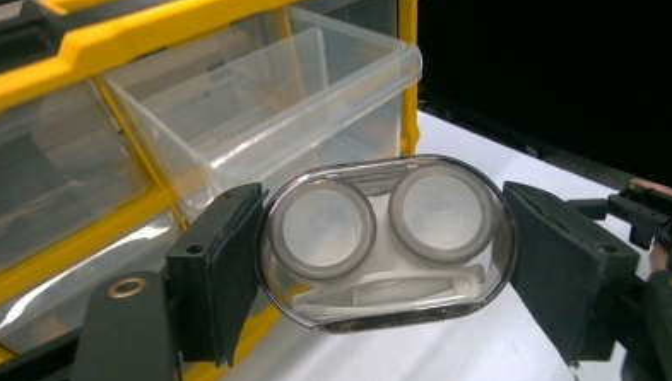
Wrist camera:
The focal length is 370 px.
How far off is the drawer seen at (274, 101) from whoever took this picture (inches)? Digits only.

8.8

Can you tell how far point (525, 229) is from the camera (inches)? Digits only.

3.1

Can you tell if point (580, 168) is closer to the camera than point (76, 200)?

No

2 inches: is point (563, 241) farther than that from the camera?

Yes

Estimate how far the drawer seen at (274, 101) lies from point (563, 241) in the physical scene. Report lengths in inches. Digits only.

7.3

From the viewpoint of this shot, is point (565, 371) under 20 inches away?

Yes

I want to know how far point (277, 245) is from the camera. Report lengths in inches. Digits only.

3.1

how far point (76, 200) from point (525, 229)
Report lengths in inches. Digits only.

9.1

